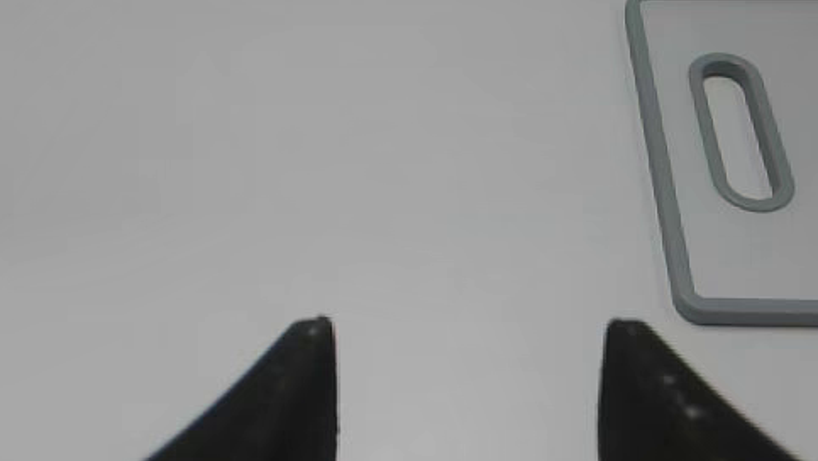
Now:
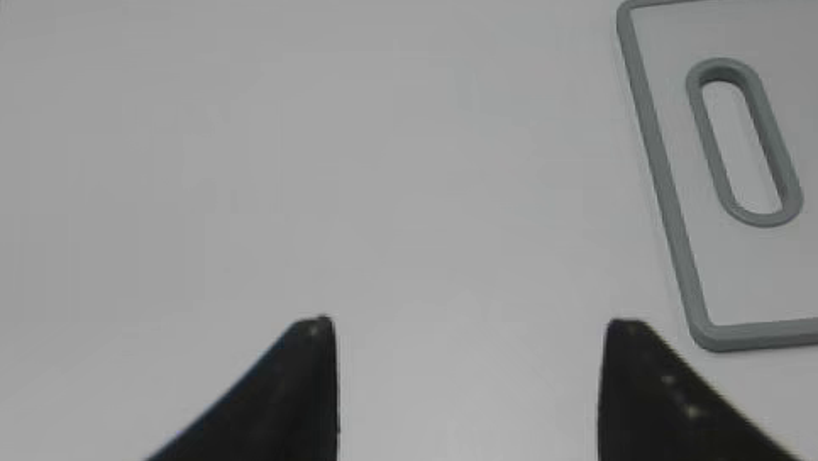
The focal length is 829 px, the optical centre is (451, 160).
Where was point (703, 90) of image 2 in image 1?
[705, 82]
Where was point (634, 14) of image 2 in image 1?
[643, 5]
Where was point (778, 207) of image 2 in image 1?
[769, 194]
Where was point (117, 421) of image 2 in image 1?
[90, 333]
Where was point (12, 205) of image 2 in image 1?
[5, 120]
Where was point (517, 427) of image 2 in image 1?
[494, 376]
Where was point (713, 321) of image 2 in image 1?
[699, 293]
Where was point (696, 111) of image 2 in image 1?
[697, 99]
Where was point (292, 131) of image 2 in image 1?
[295, 79]
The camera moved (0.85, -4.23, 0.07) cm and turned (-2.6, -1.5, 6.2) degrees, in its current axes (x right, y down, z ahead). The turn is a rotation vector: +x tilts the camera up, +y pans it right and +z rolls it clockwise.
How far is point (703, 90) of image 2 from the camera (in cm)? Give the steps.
Match in image 1: (705, 82)
Lens distortion: small
Without the rotation = (705, 82) rotated by (2.6, 1.5, -6.2) degrees = (718, 14)
Disparity in y = 14 - 90 = -76 px
Pixels from centre = 14 - 160 = -146 px
Depth = (focal length * move down - pixels from centre * move ahead) / disparity = (829 * (-4.23) - (-146) * 0.07) / (-76) = (-3506.67 - (-10.22)) / (-76) = -3496.45 / (-76) = 46.0 cm
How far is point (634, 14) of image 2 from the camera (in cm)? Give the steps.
Match in image 1: (643, 5)
Lens distortion: small
Without the rotation = (643, 5) rotated by (2.6, 1.5, -6.2) degrees = (648, -57)
Disparity in y = -57 - 14 = -71 px
Pixels from centre = -57 - 160 = -217 px
Depth = (focal length * move down - pixels from centre * move ahead) / disparity = (829 * (-4.23) - (-217) * 0.07) / (-71) = (-3506.67 - (-15.19)) / (-71) = -3491.48 / (-71) = 49.2 cm
